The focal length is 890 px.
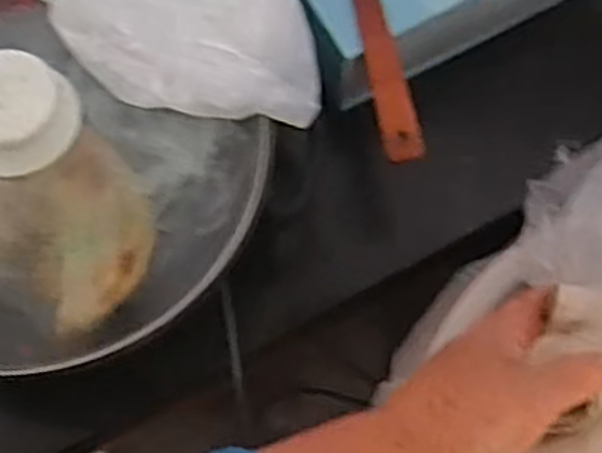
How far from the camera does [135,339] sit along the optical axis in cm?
54.2

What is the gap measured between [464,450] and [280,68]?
284mm

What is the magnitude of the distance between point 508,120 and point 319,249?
0.685ft

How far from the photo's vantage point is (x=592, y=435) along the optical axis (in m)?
0.467

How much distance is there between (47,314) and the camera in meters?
0.585

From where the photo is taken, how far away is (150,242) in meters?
0.601

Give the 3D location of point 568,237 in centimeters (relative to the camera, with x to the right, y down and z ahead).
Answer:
(15.6, 0.8, 52.6)

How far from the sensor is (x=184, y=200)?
0.615 meters

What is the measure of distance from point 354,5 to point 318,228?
239 mm

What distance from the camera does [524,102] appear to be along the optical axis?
82.4 centimetres

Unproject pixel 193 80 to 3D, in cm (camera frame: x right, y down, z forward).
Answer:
(-6.3, -8.4, 52.4)

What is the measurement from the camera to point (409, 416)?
0.388 meters

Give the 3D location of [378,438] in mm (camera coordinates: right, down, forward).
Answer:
(33, 91, 375)

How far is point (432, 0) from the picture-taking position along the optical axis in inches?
26.73

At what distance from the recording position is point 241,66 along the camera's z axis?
1.704 ft
